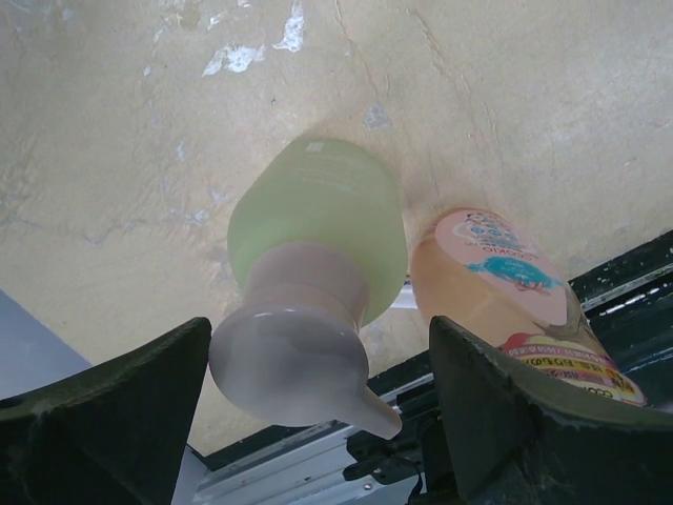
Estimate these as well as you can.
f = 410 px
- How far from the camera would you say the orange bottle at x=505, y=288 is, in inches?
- 7.3 in.
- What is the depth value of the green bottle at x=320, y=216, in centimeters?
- 15.1 cm.
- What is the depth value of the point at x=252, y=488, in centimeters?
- 44.1 cm.
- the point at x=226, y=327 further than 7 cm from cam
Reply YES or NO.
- YES.
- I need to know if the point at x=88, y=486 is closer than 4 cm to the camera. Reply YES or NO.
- NO.
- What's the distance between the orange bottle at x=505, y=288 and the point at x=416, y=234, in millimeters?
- 116 mm.
